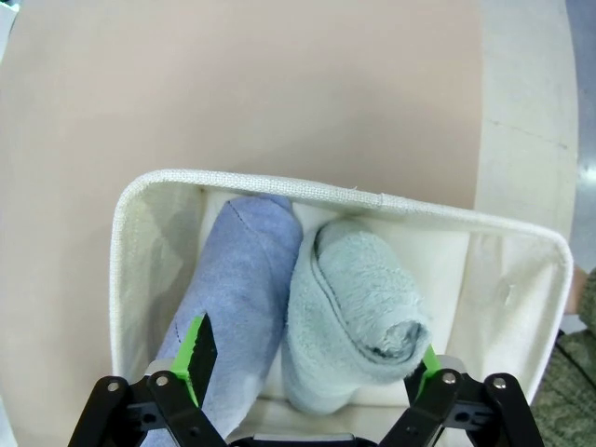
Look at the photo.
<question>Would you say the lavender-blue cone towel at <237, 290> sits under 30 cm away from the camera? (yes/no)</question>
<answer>Yes</answer>
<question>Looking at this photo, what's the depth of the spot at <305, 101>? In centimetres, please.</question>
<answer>Its depth is about 29.3 cm.</answer>
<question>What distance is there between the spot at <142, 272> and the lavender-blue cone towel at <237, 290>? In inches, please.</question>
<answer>Looks like 2.5 in.</answer>
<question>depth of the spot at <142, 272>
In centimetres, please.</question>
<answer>About 19.5 cm.</answer>
